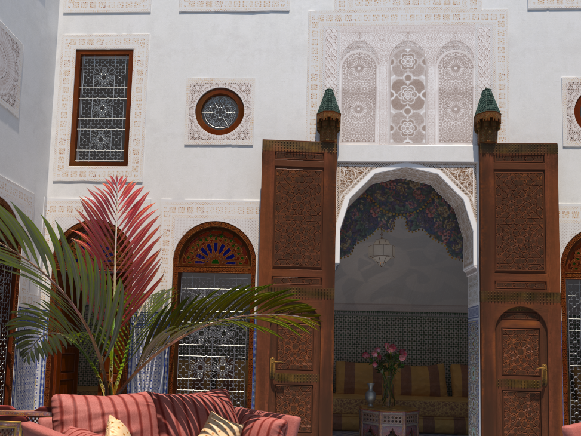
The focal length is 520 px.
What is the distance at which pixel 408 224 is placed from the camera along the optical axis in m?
4.34

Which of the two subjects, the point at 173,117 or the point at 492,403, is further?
the point at 173,117

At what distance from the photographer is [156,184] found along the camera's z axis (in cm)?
422

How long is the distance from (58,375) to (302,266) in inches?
82.7

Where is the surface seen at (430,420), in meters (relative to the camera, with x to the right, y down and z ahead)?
(1.47, 2.09, 5.20)

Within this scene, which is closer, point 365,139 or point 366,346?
point 365,139

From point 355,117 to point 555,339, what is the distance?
7.38ft

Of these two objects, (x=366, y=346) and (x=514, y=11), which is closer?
(x=514, y=11)

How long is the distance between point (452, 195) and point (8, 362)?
3.53 m

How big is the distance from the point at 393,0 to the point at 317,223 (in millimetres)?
1915

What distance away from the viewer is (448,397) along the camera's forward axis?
18.2 ft

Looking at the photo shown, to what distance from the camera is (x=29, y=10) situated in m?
4.15

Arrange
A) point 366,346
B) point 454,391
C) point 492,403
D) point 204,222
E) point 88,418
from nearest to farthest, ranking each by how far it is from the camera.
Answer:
point 88,418, point 492,403, point 204,222, point 454,391, point 366,346

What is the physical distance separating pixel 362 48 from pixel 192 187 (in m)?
1.74

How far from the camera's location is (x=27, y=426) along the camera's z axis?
92.1 inches

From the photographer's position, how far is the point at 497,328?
378cm

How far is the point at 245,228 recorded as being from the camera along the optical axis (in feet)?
13.5

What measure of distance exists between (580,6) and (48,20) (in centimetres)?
418

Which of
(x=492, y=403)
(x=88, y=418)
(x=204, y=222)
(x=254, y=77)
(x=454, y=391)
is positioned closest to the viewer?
(x=88, y=418)

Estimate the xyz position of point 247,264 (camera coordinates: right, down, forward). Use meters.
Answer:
(-0.33, 0.36, 4.05)

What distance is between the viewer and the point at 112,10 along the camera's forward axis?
181 inches

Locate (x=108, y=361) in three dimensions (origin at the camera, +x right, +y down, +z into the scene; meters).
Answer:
(-1.44, 1.13, 4.01)

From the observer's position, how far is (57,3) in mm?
4596
